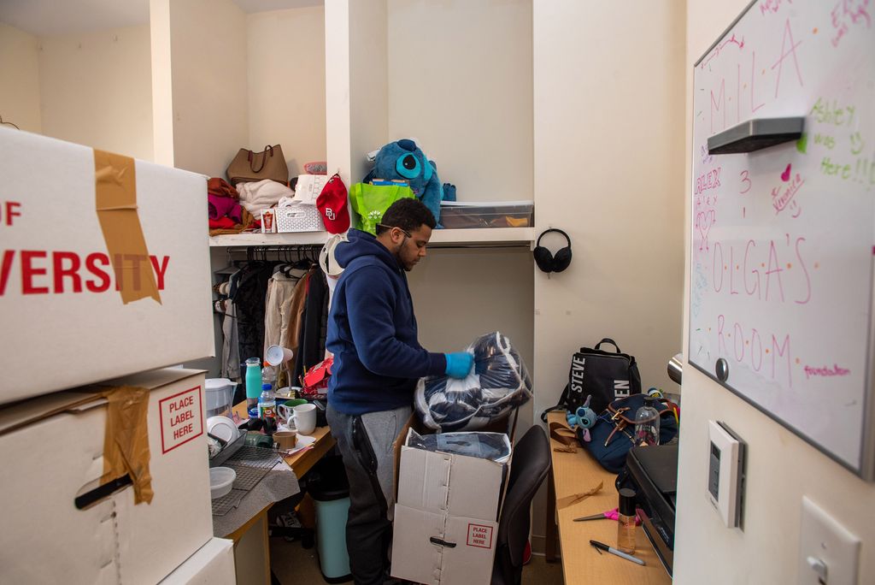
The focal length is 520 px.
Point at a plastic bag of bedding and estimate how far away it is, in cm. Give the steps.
Position in the image: (476, 389)
Endpoints: (422, 421), (521, 362)
Span in pixels = √((521 - 422)² + (421 - 362)²) = 115 px
Actual span ≈ 36.5 cm
Depth = focal length · actual span / span in pixels = 520 · 36.5 / 115 = 165.0 cm
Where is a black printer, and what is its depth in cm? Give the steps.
Position in the image: (654, 494)
Endpoints: (648, 446), (668, 574)
Span in pixels = √((668 - 648)² + (574 - 446)²) = 130 px
Actual span ≈ 29.2 cm
Depth = focal length · actual span / span in pixels = 520 · 29.2 / 130 = 116.8 cm
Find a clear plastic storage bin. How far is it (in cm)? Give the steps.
Position in the image: (486, 215)
Endpoints: (440, 215), (534, 214)
Span in pixels = √((534 - 440)² + (215 - 214)²) = 94 px
Actual span ≈ 40.5 cm
Depth = focal length · actual span / span in pixels = 520 · 40.5 / 94 = 224.0 cm
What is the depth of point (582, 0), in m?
2.011
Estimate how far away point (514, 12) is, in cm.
251.3
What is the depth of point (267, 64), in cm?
288.9
